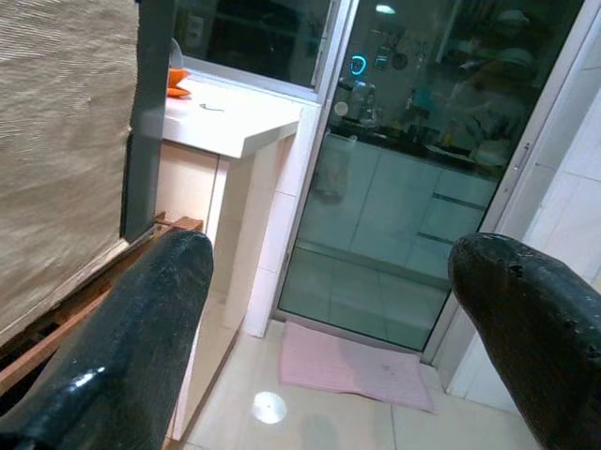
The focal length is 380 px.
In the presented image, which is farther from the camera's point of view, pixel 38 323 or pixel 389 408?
pixel 389 408

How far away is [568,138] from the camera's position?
0.992 meters

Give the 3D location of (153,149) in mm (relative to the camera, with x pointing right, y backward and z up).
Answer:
(-195, -503, 99)

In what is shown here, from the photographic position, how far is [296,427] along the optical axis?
1.021 meters

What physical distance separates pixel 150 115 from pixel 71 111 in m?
0.152

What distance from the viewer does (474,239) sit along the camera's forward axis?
94 millimetres

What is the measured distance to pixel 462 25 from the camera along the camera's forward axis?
1.099 metres

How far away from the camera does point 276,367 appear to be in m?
1.216

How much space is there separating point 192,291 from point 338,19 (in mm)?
1157

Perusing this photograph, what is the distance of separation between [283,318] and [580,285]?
1424 millimetres

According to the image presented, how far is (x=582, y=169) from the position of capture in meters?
0.997

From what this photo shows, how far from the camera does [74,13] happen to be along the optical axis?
298 mm

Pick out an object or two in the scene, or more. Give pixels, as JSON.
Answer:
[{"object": "white counter", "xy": [235, 116]}]

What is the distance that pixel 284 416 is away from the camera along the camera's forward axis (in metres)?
1.043

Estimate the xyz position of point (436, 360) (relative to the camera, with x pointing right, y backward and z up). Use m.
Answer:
(0.502, -1.382, -0.505)

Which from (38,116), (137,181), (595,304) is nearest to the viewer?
(595,304)

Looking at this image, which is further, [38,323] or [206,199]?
[206,199]
